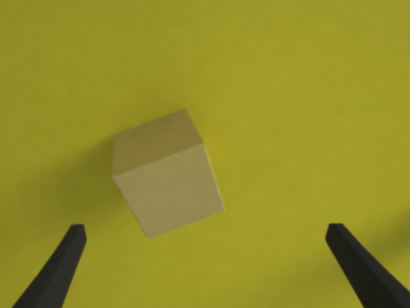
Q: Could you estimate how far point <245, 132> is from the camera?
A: 18.8 centimetres
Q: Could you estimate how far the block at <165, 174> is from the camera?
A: 13.2 centimetres
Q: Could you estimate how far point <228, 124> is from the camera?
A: 18.1 centimetres
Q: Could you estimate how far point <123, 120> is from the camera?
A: 16.1 centimetres
